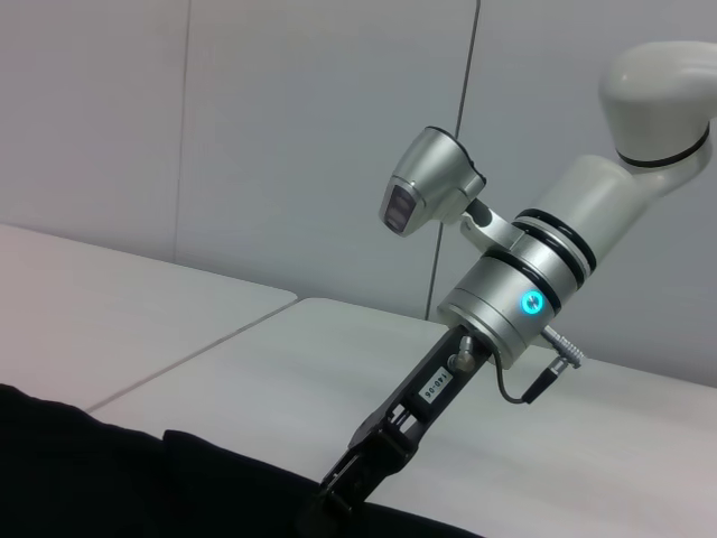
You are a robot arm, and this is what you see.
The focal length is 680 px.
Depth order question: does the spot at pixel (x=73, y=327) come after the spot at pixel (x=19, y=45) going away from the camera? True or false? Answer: false
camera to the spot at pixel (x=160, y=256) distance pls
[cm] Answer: 100.4 cm
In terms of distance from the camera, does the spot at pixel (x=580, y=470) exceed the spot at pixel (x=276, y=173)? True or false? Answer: false
